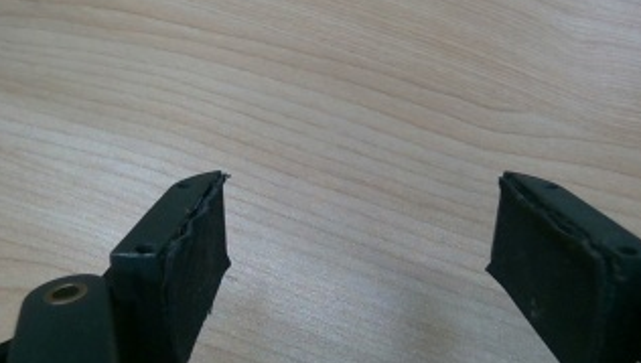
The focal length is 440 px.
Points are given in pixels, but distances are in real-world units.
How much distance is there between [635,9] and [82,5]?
241 millimetres

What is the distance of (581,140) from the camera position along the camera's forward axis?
0.158 metres

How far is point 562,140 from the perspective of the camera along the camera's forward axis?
15.8 cm

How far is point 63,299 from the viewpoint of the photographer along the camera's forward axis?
0.064m

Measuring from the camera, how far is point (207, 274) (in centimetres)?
8.9

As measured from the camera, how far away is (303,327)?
12.6cm

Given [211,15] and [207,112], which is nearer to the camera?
[207,112]

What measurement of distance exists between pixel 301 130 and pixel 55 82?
95 mm

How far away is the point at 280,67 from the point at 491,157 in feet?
0.279

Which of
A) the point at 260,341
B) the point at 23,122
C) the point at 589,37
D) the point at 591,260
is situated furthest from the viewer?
the point at 589,37

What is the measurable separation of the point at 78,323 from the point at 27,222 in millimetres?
100

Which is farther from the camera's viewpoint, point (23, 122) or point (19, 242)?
point (23, 122)

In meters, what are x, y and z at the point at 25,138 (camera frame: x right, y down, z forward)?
(-0.103, -0.015, 0.153)

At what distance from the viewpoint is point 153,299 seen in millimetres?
67

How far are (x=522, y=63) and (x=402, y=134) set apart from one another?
0.062 metres

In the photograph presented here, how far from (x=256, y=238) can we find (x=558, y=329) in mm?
87

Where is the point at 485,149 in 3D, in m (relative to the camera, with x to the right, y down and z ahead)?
(0.058, -0.012, 0.155)

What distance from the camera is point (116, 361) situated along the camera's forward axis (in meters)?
0.053

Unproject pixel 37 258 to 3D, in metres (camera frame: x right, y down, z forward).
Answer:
(-0.085, 0.023, 0.133)

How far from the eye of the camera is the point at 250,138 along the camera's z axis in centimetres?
15.5

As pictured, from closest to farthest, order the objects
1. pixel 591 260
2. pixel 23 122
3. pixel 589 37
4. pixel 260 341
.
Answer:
pixel 591 260, pixel 260 341, pixel 23 122, pixel 589 37

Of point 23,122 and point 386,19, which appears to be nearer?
point 23,122

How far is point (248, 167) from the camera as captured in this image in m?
0.149
